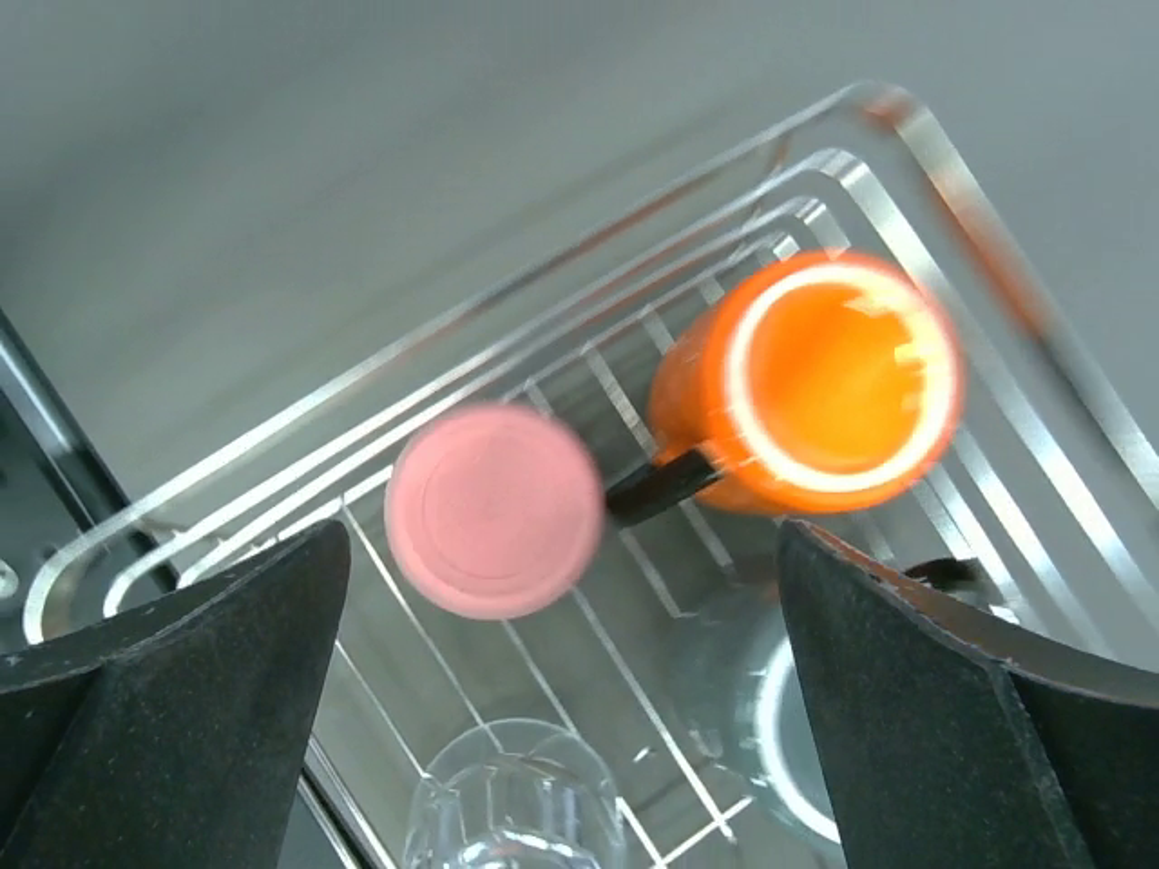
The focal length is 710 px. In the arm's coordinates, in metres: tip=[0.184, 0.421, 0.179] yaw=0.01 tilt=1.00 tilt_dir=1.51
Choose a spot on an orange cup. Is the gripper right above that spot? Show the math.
Orange cup: pixel (806, 397)
Where the gripper would land: (548, 535)
Gap right in the picture: about 0.080 m
Gap up in the picture: about 0.042 m
Picture right, in the arm's axes = (cos(yaw), sin(yaw)) = (cos(0.01), sin(0.01)) = (1.000, 0.010)
Picture up, in the arm's axes = (-sin(yaw), cos(yaw)) = (-0.010, 1.000)
Move = gap right * picture right + gap up * picture up = 0.080 * (1.000, 0.010) + 0.042 * (-0.010, 1.000) = (0.080, 0.043) m
New position = tip + move = (0.184, 0.421) + (0.080, 0.043) = (0.264, 0.464) m
Distance to move = sqrt(0.080^2 + 0.043^2) = 0.091 m
Lined up (within 0.02 m)? 0.091 >= 0.02, so no
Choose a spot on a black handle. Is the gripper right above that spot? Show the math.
Black handle: pixel (649, 489)
Where the gripper would land: (548, 535)
Gap right in the picture: about 0.037 m
Gap up in the picture: about 0.016 m
Picture right, in the arm's axes = (cos(yaw), sin(yaw)) = (cos(0.01), sin(0.01)) = (1.000, 0.010)
Picture up, in the arm's axes = (-sin(yaw), cos(yaw)) = (-0.010, 1.000)
Move = gap right * picture right + gap up * picture up = 0.037 * (1.000, 0.010) + 0.016 * (-0.010, 1.000) = (0.037, 0.016) m
New position = tip + move = (0.184, 0.421) + (0.037, 0.016) = (0.221, 0.437) m
Distance to move = sqrt(0.037^2 + 0.016^2) = 0.040 m
Lined up (within 0.02 m)? 0.040 >= 0.02, so no
